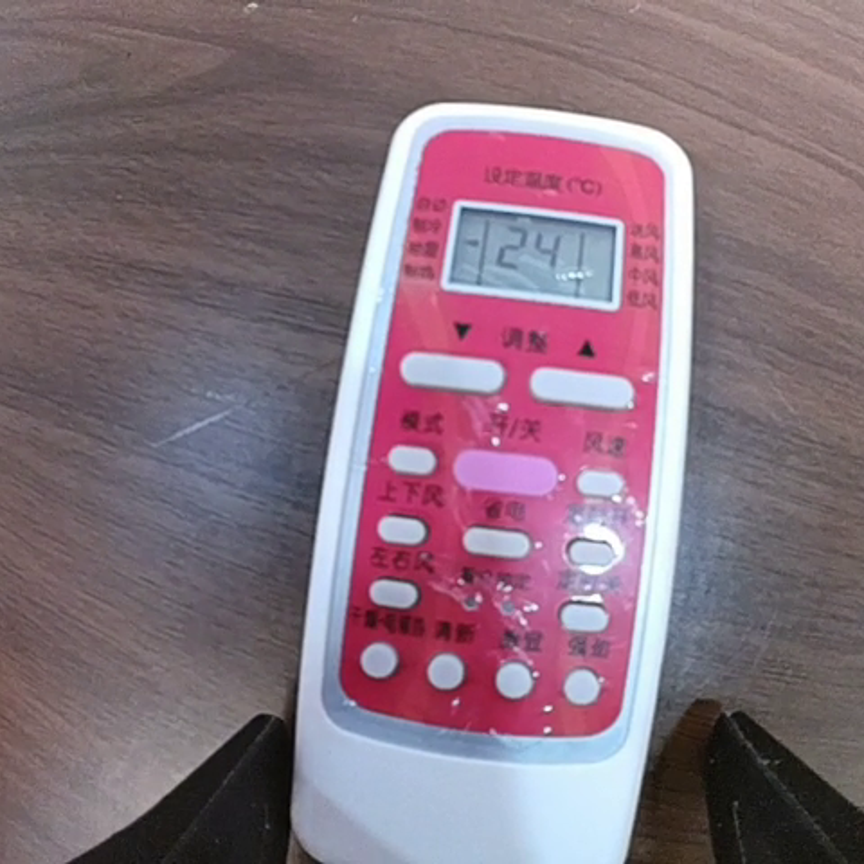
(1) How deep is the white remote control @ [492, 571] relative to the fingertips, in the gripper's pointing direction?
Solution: 0.7 centimetres
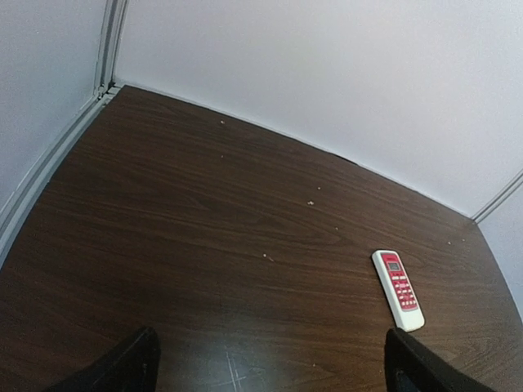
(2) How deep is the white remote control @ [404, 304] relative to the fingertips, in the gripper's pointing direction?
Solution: 19.3 centimetres
